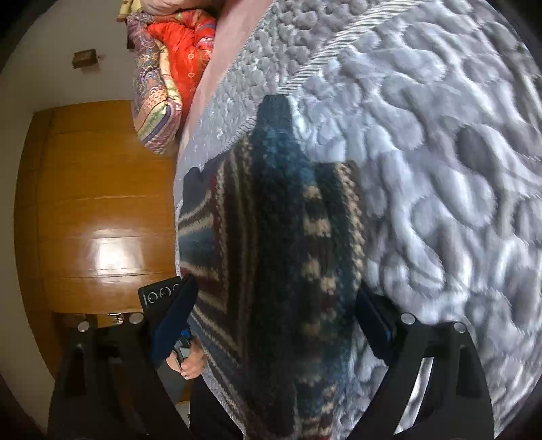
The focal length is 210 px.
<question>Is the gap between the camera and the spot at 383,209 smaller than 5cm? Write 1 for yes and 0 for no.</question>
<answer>0</answer>
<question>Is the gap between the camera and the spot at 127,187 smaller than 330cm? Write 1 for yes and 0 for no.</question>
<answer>1</answer>
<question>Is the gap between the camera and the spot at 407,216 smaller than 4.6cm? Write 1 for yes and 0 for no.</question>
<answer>0</answer>
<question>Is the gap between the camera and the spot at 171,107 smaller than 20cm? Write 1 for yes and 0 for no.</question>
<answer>0</answer>
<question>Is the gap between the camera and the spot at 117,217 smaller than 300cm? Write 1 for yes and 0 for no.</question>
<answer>1</answer>
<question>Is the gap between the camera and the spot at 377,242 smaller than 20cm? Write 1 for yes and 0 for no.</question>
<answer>1</answer>
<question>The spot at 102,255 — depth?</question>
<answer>Approximately 145.2cm</answer>
